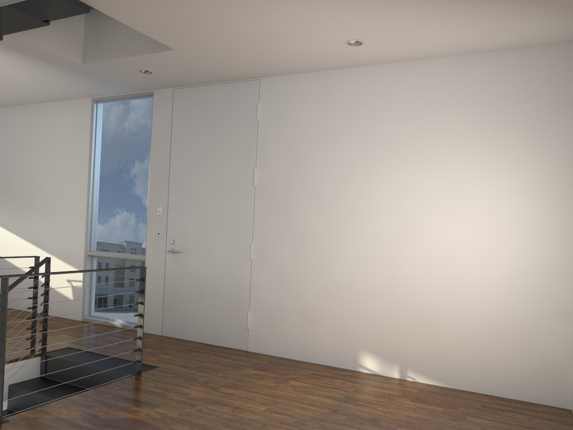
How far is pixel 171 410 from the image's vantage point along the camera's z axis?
2.65 meters

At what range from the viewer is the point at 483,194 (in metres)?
3.20

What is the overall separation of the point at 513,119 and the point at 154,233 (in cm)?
303

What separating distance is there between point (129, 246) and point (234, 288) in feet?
4.18

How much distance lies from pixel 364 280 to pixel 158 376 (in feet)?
5.06

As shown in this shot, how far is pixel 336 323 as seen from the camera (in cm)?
364

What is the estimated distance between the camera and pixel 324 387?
124 inches

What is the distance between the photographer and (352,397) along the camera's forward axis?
9.78 ft

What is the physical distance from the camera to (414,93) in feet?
11.2

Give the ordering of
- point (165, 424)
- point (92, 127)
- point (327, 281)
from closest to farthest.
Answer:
point (165, 424) → point (327, 281) → point (92, 127)

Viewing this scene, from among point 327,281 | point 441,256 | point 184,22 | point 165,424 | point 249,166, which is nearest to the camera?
point 165,424

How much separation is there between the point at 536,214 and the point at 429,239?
0.66 m

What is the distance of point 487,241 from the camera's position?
318 cm

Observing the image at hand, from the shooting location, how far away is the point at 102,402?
2.71 meters

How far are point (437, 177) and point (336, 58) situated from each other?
3.55 feet

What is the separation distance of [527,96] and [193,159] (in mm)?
2595

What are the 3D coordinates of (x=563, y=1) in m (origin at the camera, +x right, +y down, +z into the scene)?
(1.39, -1.14, 2.49)

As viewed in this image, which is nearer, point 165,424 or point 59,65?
point 165,424

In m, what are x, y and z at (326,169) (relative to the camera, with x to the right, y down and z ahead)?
(0.30, -0.43, 3.71)

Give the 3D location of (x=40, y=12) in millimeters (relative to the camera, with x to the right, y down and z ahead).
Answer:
(-1294, -1136, 2610)

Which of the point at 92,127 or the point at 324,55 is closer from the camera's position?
the point at 324,55

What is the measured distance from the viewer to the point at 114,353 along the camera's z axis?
373 cm

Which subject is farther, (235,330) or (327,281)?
(235,330)
